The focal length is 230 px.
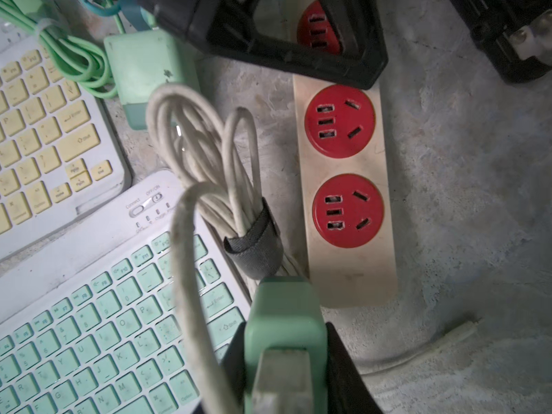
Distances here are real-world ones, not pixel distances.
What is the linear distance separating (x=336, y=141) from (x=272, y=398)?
0.348 ft

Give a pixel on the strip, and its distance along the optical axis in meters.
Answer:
(349,276), 0.123 meters

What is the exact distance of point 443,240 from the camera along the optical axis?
0.148 m

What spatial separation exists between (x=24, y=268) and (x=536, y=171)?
0.346 meters

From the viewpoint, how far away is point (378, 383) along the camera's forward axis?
150mm

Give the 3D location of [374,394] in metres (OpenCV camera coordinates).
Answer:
(0.064, 0.113, 0.150)

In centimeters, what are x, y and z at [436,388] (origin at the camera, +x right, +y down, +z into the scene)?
(10.3, 10.8, 14.7)

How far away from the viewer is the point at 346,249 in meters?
0.122

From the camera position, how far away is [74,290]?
0.541ft

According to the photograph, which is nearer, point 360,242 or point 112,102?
point 360,242

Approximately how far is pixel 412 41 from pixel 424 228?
11.4 cm

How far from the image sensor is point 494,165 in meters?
0.145

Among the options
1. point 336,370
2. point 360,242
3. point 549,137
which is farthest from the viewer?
point 549,137

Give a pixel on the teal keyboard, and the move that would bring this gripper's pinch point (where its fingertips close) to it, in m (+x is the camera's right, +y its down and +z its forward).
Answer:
[87,340], offset (-0.132, 0.035, 0.067)

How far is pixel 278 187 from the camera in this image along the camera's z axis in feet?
0.510

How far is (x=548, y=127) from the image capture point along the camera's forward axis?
0.142 m

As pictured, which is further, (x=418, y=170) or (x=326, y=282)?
(x=418, y=170)

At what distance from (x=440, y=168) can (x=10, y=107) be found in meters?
0.299

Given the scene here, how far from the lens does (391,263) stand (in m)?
0.121
